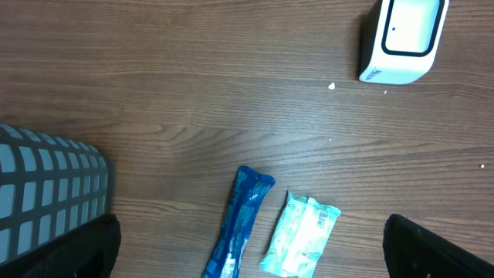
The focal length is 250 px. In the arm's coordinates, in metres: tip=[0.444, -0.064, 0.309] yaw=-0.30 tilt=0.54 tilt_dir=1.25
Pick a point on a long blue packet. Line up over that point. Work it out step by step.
Long blue packet: pixel (255, 184)
Where the gripper would land: (244, 178)
Error right in the image ≈ 0.016 m
Error up in the image ≈ -0.008 m
Image right, in the arm's axes = (cos(yaw), sin(yaw)) = (cos(-0.30), sin(-0.30)) = (0.955, -0.296)
Image up, in the arm's axes = (-sin(yaw), cos(yaw)) = (0.296, 0.955)
Move = error right · image right + error up · image up = 0.016 · (0.955, -0.296) + (-0.008) · (0.296, 0.955) = (0.013, -0.012) m
Target = tip + move = (0.444, -0.064) + (0.013, -0.012) = (0.457, -0.076) m
Distance to move = √(0.013² + (-0.012)²) = 0.018 m
Lined up to begin with (within 0.02 m)? 0.018 < 0.02, so yes
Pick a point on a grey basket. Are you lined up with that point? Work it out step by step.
Grey basket: pixel (55, 170)
Where the gripper would land: (244, 178)
Error right in the image ≈ -0.193 m
Error up in the image ≈ 0.015 m
Image right, in the arm's axes = (cos(yaw), sin(yaw)) = (cos(-0.30), sin(-0.30)) = (0.955, -0.296)
Image up, in the arm's axes = (-sin(yaw), cos(yaw)) = (0.296, 0.955)
Move = error right · image right + error up · image up = -0.193 · (0.955, -0.296) + 0.015 · (0.296, 0.955) = (-0.180, 0.071) m
Target = tip + move = (0.444, -0.064) + (-0.180, 0.071) = (0.264, 0.007) m
Distance to move = √((-0.180)² + 0.071²) = 0.193 m
Lined up (within 0.02 m)? 0.193 ≥ 0.02, so no
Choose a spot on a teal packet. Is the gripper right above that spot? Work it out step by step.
Teal packet: pixel (307, 219)
Where the gripper would land: (244, 178)
Error right in the image ≈ 0.094 m
Error up in the image ≈ -0.060 m
Image right, in the arm's axes = (cos(yaw), sin(yaw)) = (cos(-0.30), sin(-0.30)) = (0.955, -0.296)
Image up, in the arm's axes = (-sin(yaw), cos(yaw)) = (0.296, 0.955)
Move = error right · image right + error up · image up = 0.094 · (0.955, -0.296) + (-0.060) · (0.296, 0.955) = (0.072, -0.085) m
Target = tip + move = (0.444, -0.064) + (0.072, -0.085) = (0.516, -0.149) m
Distance to move = √(0.072² + (-0.085)²) = 0.111 m
Lined up (within 0.02 m)? 0.111 ≥ 0.02, so no
